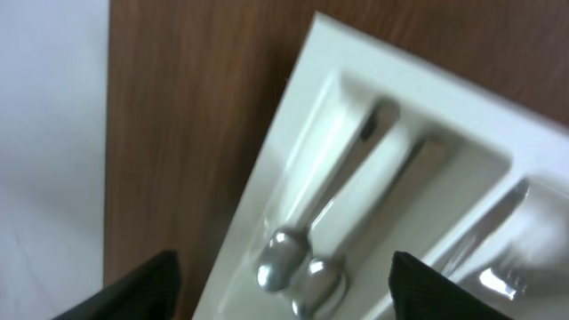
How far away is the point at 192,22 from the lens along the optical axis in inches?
9.15

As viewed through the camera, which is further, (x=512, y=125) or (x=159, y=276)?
(x=512, y=125)

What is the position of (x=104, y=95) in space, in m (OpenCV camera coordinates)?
(-0.189, -0.068, 0.306)

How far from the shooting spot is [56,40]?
0.242 metres

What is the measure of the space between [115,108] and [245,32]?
0.594 feet

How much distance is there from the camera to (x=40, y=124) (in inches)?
10.40

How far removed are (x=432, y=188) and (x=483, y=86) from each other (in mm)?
68

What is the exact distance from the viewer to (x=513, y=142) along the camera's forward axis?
133mm

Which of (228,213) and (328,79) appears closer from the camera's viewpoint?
(328,79)

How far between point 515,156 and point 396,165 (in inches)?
2.86

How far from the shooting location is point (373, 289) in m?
0.206

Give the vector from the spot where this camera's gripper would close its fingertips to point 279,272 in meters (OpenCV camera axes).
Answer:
(-0.002, 0.073, 0.180)

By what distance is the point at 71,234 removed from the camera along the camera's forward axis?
0.364m

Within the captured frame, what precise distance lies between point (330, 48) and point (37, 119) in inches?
10.70

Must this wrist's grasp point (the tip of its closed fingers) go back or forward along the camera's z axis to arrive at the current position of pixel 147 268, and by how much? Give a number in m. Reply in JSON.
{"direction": "back", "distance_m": 0.019}

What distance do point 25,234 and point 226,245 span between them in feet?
0.796

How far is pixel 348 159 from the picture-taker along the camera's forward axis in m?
0.215

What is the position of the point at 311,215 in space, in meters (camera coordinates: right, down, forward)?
(0.025, 0.049, 0.247)

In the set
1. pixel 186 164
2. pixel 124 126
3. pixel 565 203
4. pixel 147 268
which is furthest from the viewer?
pixel 124 126

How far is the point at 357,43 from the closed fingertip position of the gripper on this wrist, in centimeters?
11.3

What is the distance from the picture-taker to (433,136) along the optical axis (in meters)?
0.183

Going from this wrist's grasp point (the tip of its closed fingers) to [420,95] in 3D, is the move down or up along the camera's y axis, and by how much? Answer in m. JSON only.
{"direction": "up", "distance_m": 0.066}

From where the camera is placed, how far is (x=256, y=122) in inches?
9.37

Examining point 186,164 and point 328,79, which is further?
point 186,164

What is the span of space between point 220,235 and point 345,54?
22.7 cm

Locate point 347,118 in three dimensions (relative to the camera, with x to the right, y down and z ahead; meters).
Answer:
(0.047, -0.029, 0.209)

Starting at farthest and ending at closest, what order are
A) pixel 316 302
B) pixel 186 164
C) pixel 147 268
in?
pixel 186 164, pixel 316 302, pixel 147 268
